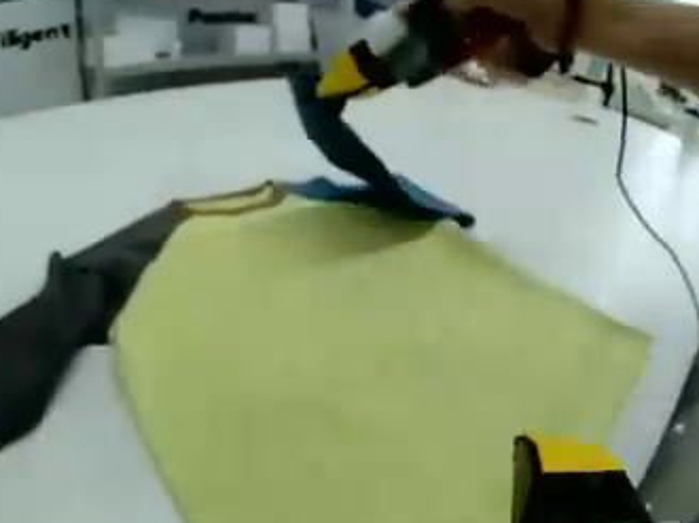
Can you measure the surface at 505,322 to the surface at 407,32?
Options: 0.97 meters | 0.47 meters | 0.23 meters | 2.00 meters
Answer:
0.23 meters
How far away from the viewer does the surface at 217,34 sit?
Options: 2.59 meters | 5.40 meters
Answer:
2.59 meters
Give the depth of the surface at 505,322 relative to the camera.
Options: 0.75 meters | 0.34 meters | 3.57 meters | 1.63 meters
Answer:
0.34 meters
